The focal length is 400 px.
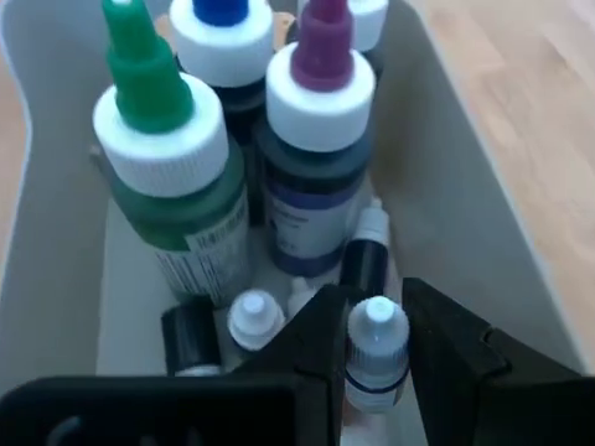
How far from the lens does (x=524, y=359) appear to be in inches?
2.38

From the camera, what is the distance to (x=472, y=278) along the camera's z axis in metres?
0.125

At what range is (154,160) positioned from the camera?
85 millimetres

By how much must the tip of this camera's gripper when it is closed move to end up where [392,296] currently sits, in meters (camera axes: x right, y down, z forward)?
(0.020, 0.013, 0.063)

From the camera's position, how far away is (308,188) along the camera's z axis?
4.41 inches

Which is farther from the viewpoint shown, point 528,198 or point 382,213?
point 528,198

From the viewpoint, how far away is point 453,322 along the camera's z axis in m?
0.075

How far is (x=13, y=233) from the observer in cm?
12.1

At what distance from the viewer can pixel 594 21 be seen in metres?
0.296

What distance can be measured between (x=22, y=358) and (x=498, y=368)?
0.121 meters

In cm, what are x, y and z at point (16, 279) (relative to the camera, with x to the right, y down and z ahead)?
(-7.8, 1.6, 11.9)

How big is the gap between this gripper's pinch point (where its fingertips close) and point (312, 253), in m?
0.045

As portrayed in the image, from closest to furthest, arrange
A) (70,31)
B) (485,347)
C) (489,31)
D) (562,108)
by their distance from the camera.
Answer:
(485,347)
(70,31)
(562,108)
(489,31)

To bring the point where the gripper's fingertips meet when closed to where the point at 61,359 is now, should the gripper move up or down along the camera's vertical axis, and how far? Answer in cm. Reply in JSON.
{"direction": "down", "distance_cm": 2.4}

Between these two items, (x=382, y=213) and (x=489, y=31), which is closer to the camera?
(x=382, y=213)

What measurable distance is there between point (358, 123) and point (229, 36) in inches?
1.60

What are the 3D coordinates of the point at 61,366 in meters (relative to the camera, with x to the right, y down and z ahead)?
(-0.074, 0.045, 0.133)

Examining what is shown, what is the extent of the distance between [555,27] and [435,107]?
0.237m

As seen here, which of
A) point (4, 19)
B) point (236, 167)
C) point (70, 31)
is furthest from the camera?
point (70, 31)

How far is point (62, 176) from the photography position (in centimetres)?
15.5

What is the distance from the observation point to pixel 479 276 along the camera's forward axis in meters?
0.122

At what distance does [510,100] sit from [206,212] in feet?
0.733

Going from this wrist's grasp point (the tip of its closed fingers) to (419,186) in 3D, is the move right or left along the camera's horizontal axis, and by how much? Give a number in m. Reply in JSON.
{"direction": "right", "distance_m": 0.027}

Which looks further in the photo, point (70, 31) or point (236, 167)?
point (70, 31)

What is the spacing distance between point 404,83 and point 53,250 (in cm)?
13.8

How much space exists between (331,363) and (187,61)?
0.292ft

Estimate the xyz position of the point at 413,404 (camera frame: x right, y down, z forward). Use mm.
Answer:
(45, 70, 150)
